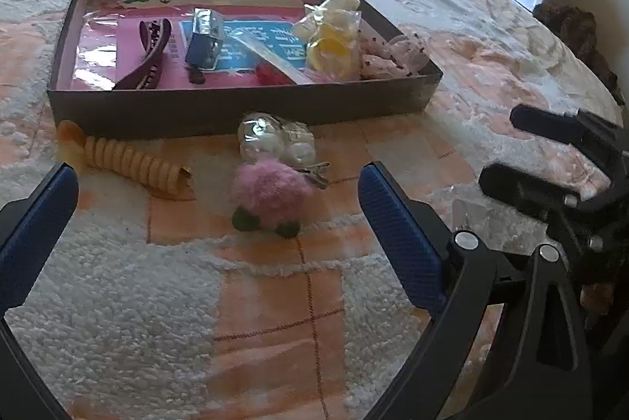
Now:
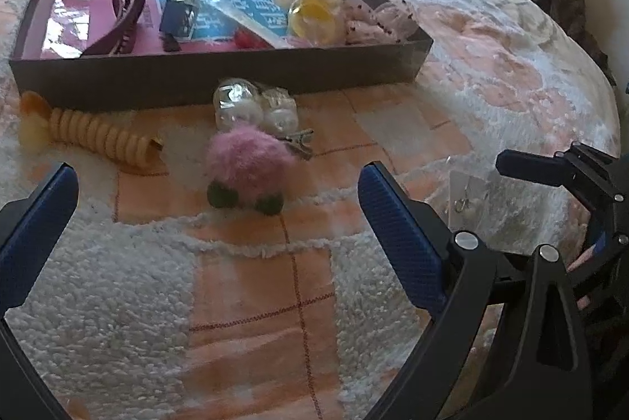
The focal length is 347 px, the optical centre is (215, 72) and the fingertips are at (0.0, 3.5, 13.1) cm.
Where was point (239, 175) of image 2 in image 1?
[263, 203]
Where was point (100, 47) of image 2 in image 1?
[131, 80]
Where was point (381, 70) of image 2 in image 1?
[393, 103]
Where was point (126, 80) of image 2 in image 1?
[155, 111]
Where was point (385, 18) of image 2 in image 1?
[398, 52]
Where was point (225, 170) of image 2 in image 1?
[250, 199]
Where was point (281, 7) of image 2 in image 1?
[300, 39]
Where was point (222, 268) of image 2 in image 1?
[245, 285]
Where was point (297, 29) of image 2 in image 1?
[314, 62]
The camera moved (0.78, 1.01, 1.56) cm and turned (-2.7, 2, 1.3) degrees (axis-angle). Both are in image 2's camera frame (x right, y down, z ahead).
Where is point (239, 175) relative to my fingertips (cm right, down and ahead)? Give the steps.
Same point in image 1: (263, 203)
Lens distortion: too large to triangulate
Estimated depth: about 13.5 cm
Right of the camera = (x - centre x) * depth / focal length = (239 - 215) * 13.5 / 347 = 0.9 cm
Down from the camera = (y - centre y) * depth / focal length = (175 - 72) * 13.5 / 347 = 4.0 cm
From the fingertips = (right, down, depth) - fingertips = (0.9, 4.0, 13.5) - (0.0, 3.5, 13.1) = (0.9, 0.5, 0.4) cm
If I closed now, would that point be between the fingertips? yes
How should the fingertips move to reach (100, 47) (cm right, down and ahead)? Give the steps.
Same point in image 1: (131, 80)
Lens distortion: too large to triangulate
Estimated depth: about 19.2 cm
Right of the camera: about -6.6 cm
Down from the camera: about -1.4 cm
From the fingertips = (right, down, depth) - fingertips = (-6.6, -1.4, 19.2) - (0.0, 3.5, 13.1) = (-6.6, -4.9, 6.1) cm
If I closed now, would that point be between the fingertips? no
